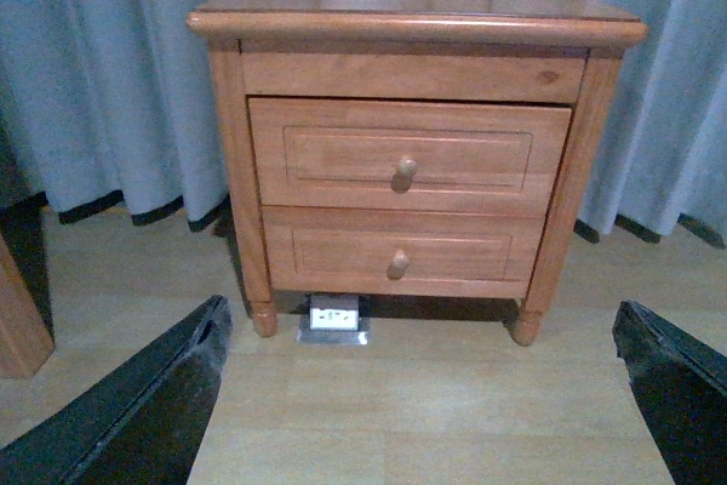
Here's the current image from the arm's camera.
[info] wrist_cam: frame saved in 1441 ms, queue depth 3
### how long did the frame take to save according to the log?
it took 1441 ms to save the frame.

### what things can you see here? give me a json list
["wooden nightstand", "blue-grey curtains", "floor socket box", "wooden floor", "dark gripper fingers", "wooden furniture edge at left"]

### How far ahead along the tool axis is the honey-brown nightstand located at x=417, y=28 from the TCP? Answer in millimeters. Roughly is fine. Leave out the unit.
415

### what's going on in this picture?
a small wooden cabinet with two round-knobbed drawers stands on a wood floor in front of blue-grey curtains, with two dark gripper fingers at the bottom corners.

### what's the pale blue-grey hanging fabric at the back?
curtains

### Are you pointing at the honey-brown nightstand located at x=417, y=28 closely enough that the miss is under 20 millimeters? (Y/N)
N.

